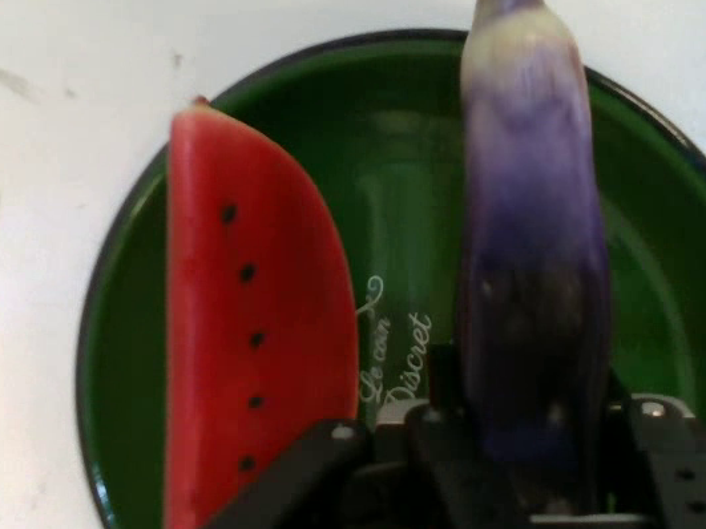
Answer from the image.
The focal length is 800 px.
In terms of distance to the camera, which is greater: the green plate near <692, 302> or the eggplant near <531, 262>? It would be the green plate.
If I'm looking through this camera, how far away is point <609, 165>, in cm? Close to 24.4 centimeters.
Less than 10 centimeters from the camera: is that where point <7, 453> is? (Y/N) N.
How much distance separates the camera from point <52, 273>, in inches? It's roughly 12.4 inches from the lens.
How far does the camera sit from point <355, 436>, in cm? Looks like 13.6 centimeters.
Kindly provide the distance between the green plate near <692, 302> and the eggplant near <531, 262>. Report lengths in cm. approx 12.9 centimeters
